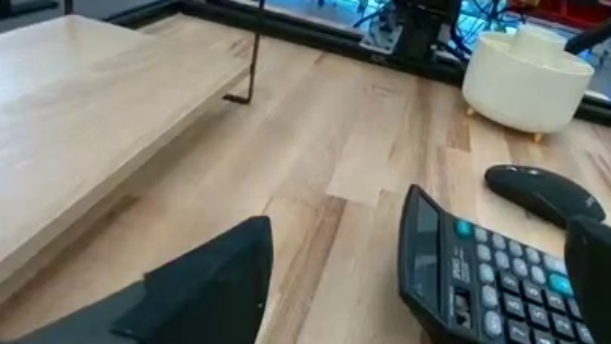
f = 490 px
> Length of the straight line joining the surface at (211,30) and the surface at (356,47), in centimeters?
22.8cm
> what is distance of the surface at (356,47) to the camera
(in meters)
0.795m
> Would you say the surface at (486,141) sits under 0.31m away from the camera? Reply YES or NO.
NO
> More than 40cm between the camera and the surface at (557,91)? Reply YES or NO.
YES
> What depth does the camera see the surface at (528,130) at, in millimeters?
631mm
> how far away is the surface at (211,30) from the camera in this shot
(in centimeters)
77.4cm
